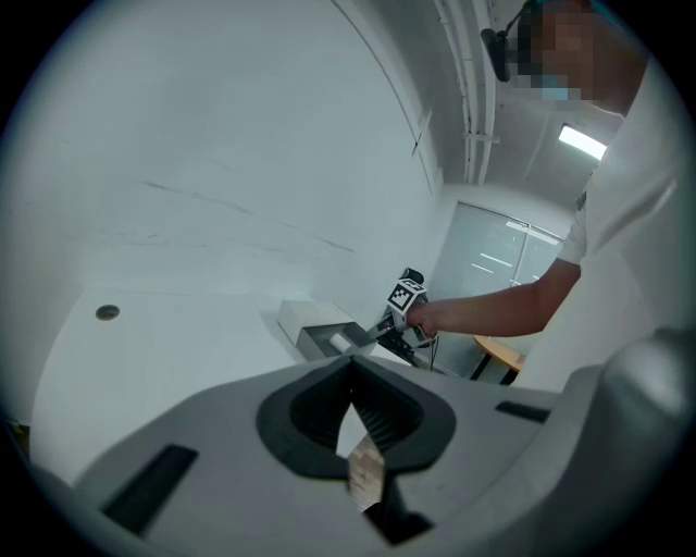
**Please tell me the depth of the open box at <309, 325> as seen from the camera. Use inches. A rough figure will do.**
18

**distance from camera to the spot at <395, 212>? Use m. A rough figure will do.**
1.28

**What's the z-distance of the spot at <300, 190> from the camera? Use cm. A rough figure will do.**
59

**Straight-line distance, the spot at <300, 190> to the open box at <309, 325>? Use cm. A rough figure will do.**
51

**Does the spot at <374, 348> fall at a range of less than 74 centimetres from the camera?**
Yes

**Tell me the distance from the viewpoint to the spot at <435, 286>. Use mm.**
2348

